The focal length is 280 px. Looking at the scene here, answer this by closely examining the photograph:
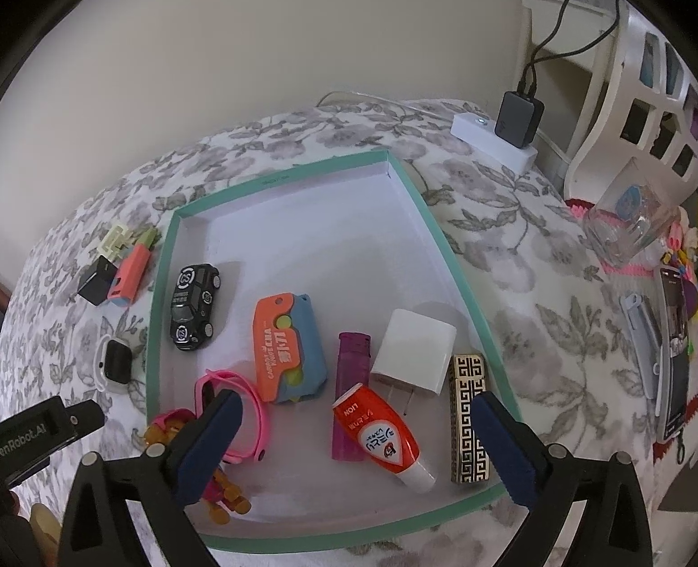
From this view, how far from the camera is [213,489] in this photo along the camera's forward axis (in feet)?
0.353

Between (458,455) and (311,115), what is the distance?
0.463m

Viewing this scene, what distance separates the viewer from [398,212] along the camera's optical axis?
0.243m

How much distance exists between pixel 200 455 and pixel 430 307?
0.550 feet

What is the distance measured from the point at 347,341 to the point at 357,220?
0.116 meters

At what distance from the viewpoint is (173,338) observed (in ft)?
0.588

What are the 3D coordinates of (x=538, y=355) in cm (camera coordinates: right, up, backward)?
(14.0, -5.0, -16.4)

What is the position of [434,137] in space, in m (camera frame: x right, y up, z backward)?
(0.113, 0.200, -0.322)

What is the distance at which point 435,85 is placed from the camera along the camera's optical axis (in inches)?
15.58

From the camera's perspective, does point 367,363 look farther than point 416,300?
No

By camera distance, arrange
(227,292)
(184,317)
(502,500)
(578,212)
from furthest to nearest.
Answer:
1. (578,212)
2. (227,292)
3. (184,317)
4. (502,500)

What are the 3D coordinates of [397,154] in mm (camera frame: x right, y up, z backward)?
(56, 154, -299)

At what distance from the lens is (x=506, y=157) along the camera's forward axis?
0.278 meters

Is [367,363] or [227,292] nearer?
[367,363]

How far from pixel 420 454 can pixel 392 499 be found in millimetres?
34

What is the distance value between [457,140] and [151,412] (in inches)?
17.17

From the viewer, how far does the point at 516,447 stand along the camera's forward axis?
2.41 inches

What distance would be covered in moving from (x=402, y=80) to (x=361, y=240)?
0.377 m

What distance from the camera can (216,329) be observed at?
19.8 centimetres

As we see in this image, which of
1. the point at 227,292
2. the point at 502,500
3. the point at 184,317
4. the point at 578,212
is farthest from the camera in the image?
the point at 578,212

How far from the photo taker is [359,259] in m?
0.218

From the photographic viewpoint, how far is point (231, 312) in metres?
0.205
